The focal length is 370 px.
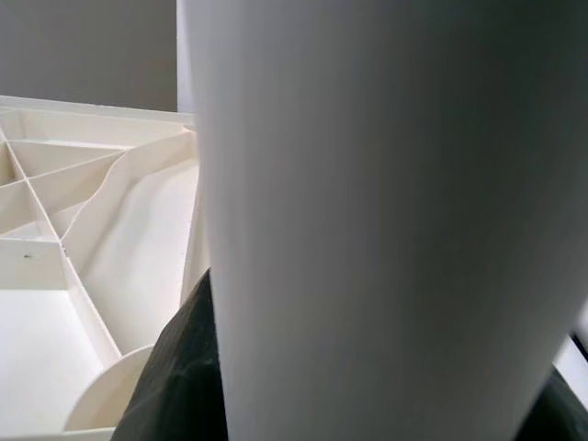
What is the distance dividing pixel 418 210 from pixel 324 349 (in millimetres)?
25

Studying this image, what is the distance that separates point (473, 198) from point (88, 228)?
24.1 centimetres

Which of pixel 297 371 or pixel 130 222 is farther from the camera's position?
pixel 130 222

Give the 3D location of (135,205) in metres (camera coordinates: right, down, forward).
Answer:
(-0.123, -0.007, 0.285)

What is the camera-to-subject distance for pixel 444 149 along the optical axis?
42mm

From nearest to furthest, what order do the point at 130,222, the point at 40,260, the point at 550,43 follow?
the point at 550,43 < the point at 40,260 < the point at 130,222

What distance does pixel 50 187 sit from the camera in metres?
0.266

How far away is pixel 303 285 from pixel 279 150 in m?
0.019

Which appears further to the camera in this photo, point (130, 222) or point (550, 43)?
point (130, 222)

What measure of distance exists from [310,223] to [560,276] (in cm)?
3.8

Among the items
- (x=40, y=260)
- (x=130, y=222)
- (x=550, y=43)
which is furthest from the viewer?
(x=130, y=222)

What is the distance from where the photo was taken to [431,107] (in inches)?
1.63

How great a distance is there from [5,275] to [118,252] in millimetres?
55

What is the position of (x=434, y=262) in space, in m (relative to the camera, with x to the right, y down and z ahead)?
(0.018, 0.006, 0.047)

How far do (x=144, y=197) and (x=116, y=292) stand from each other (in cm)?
12.5

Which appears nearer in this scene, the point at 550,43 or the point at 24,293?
the point at 550,43

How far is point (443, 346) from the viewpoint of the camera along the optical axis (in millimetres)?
53

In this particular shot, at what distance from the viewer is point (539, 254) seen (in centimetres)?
4.9

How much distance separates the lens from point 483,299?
51 mm

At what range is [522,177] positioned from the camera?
1.73 inches

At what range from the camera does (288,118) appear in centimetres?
4.5

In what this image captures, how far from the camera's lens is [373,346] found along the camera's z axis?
53 mm

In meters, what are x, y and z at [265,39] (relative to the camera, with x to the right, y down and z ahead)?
(-0.003, -0.021, 0.043)
